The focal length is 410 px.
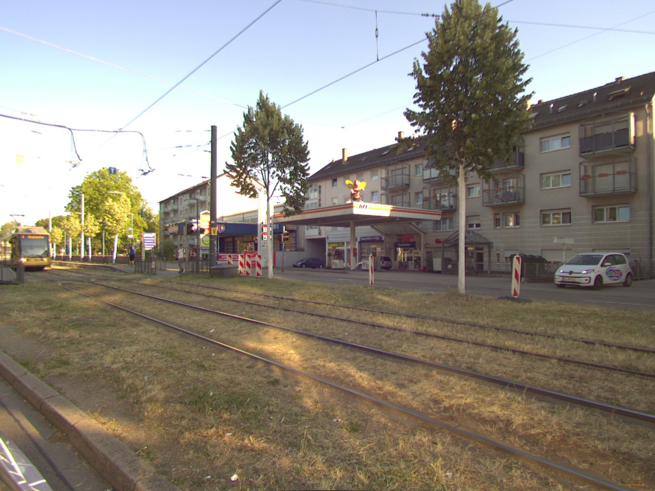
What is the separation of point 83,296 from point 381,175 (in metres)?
37.9

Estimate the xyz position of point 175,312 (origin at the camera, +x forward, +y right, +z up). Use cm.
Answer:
(999, -371, -160)

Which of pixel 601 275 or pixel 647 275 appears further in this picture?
pixel 647 275

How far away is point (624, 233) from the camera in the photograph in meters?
29.0

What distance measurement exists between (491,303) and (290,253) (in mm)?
48221

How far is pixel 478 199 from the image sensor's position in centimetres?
3777

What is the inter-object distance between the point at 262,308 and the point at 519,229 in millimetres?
30319

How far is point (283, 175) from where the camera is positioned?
17859 millimetres

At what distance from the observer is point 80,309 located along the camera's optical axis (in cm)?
974

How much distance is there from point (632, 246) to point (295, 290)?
86.9ft

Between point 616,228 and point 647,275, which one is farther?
point 616,228

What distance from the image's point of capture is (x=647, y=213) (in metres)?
27.9

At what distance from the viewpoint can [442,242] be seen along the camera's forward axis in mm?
37678

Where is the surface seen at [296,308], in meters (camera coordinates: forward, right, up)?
(10.58, -0.80, -1.58)

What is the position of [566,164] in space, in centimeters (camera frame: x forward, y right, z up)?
(3194, 1871, 616)

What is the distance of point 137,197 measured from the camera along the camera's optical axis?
7750 centimetres

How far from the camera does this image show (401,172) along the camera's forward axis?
45.4 m

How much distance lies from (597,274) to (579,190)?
17.1 meters

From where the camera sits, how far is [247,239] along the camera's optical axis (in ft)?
239

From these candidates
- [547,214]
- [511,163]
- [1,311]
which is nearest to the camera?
[1,311]

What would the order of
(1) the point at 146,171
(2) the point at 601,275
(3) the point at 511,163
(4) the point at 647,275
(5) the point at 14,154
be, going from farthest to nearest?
1. (4) the point at 647,275
2. (1) the point at 146,171
3. (5) the point at 14,154
4. (2) the point at 601,275
5. (3) the point at 511,163

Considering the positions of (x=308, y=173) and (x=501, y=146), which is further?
(x=308, y=173)

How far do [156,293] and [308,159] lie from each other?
8.36 metres
